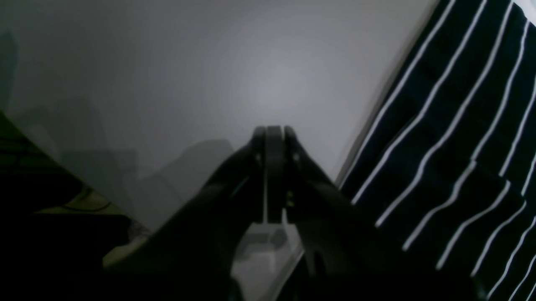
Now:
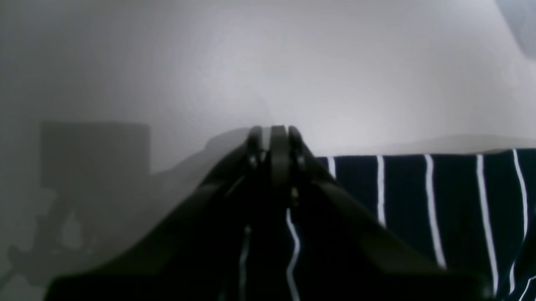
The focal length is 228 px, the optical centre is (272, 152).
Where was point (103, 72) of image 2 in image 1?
[337, 11]
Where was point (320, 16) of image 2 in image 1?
out of view
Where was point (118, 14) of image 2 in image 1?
out of view
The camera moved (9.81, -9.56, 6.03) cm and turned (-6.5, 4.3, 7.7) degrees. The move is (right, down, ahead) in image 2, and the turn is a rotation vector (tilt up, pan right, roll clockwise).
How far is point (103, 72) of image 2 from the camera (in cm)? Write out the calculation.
Same point in image 1: (337, 11)
Lens distortion: small
Without the rotation = (337, 11) rotated by (6.5, -4.3, -7.7) degrees = (301, -32)
Disparity in x = 301 − 103 = 198 px
Pixels from centre = 301 − 272 = 29 px
Depth = (focal length × move right − pixels from centre × move ahead) / disparity = (228 × 9.81 − 29 × 6.03) / 198 = (2236.68 − 174.87) / 198 = 2061.81 / 198 = 10.4 cm
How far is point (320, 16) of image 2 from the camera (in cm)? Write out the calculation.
Same point in image 1: out of view, so can't triangulate
Estimated depth ≈ 11.9 cm
